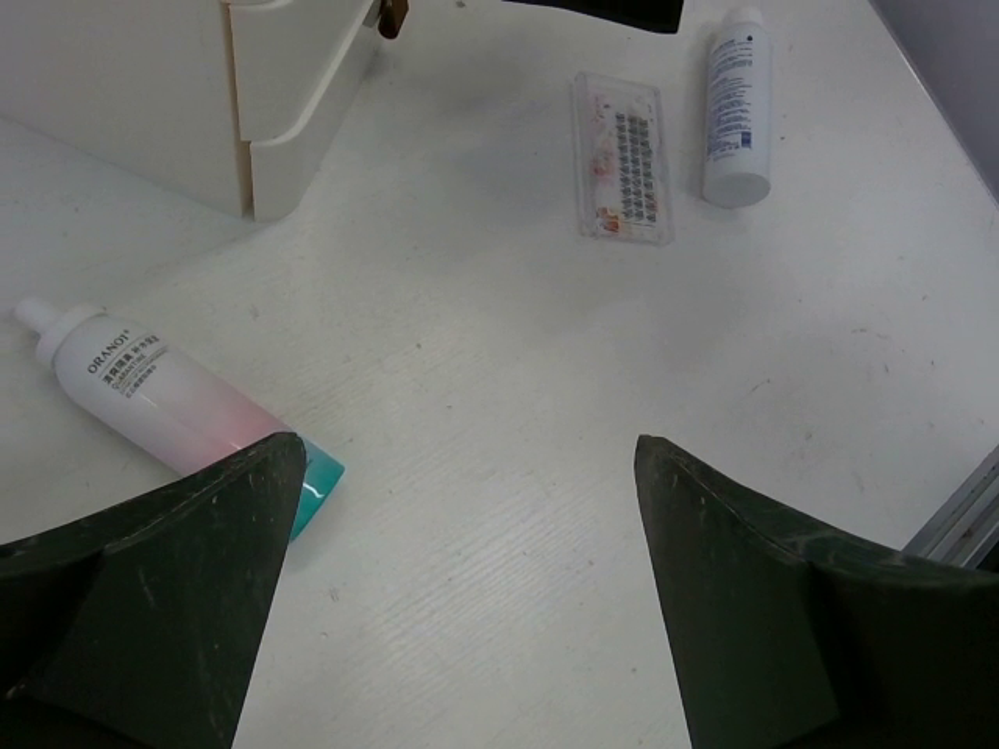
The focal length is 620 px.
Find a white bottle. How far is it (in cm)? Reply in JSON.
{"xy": [737, 111], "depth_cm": 41.5}
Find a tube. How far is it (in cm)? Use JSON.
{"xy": [158, 409], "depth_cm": 25.9}
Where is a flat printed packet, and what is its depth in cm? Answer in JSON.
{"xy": [623, 158], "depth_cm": 42.1}
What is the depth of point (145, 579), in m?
0.084
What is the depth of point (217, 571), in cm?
10.6
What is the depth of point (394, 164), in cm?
36.5
